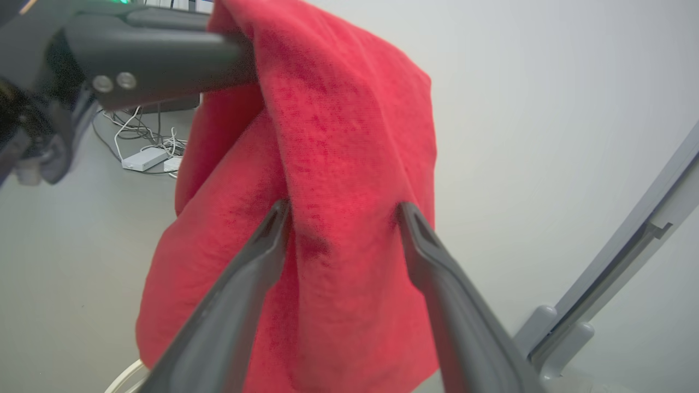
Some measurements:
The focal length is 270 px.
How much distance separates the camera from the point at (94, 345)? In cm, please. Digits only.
50.2
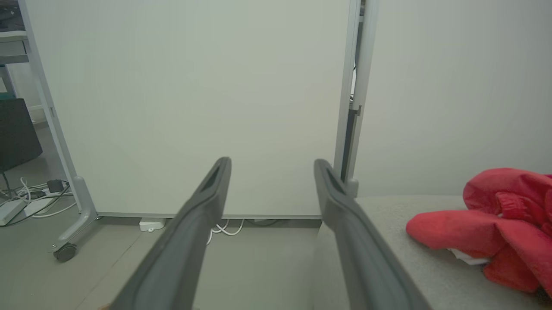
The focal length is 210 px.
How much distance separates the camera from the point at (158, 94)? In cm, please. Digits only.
66.5
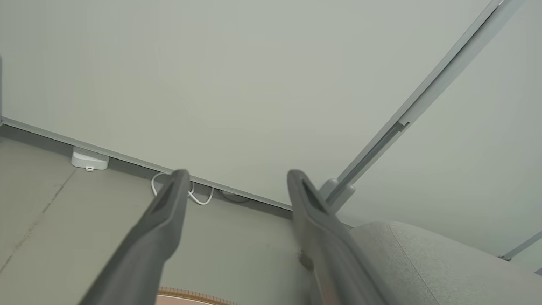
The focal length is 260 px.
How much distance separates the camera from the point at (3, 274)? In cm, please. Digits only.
41.1
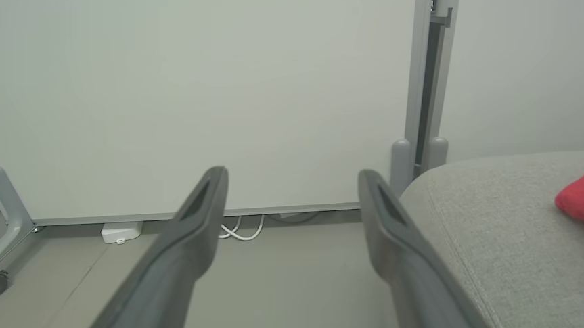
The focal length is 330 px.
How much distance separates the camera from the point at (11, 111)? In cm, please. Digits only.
70.5
